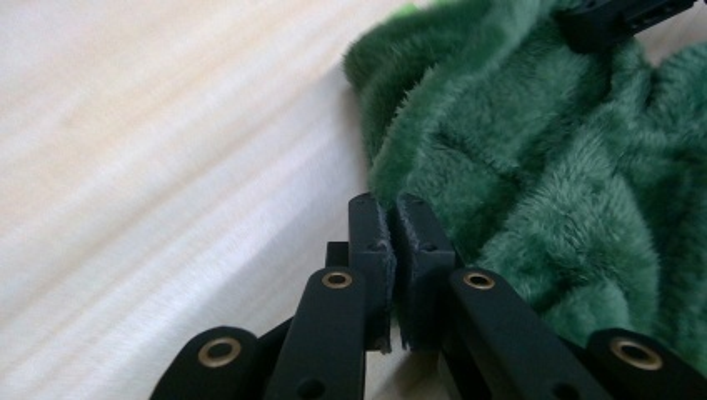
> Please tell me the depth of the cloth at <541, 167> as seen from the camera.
around 4.5 in
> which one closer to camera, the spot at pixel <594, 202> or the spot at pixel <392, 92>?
the spot at pixel <594, 202>
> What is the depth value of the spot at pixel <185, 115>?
around 5.8 in
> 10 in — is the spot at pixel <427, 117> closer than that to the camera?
yes
